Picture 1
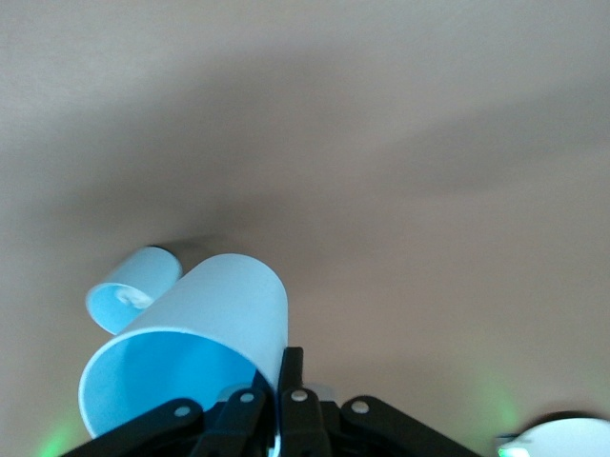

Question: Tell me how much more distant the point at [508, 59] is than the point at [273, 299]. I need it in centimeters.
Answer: 13.2 cm

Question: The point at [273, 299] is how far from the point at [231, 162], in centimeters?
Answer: 22.9 cm

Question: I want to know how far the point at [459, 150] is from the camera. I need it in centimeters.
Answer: 34.7 cm

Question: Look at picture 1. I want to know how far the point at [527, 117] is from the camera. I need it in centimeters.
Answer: 32.7 cm

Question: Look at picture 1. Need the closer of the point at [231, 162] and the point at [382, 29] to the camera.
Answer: the point at [382, 29]

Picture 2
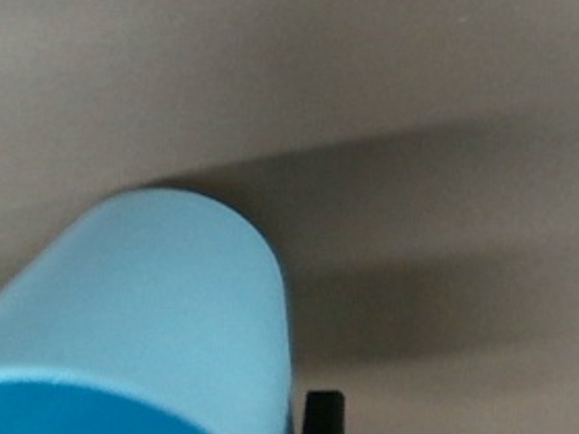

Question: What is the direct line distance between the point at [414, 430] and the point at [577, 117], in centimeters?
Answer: 9.7 cm

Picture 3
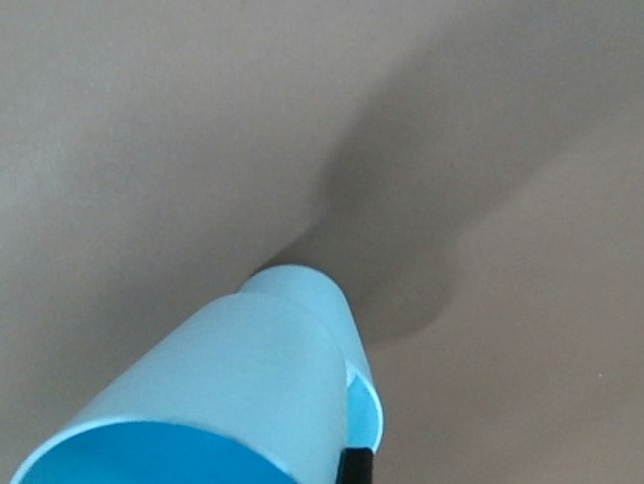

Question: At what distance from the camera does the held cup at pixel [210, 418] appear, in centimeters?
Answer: 12.7 cm

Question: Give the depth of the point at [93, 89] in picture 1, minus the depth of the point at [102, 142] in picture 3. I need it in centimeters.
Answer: 7.6 cm

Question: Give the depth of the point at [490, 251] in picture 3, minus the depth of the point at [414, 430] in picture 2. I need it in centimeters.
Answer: 6.4 cm

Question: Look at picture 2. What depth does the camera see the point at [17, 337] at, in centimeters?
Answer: 13.3 cm

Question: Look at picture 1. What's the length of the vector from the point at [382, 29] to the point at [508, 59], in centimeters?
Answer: 10.8 cm

